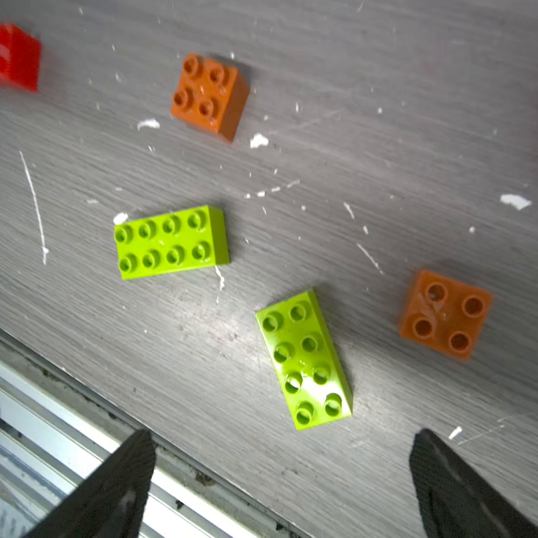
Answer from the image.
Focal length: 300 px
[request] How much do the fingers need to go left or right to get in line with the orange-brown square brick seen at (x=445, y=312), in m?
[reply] About 0.071 meters right.
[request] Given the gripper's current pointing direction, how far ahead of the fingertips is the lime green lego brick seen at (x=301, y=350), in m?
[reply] Close to 0.058 meters.
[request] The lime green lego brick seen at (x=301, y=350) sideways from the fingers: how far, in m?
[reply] Roughly 0.006 meters right for the lime green lego brick seen at (x=301, y=350).
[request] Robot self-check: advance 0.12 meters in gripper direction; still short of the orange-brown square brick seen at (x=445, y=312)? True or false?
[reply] false
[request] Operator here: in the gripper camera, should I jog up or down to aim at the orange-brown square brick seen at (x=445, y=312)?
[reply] I'd say up.
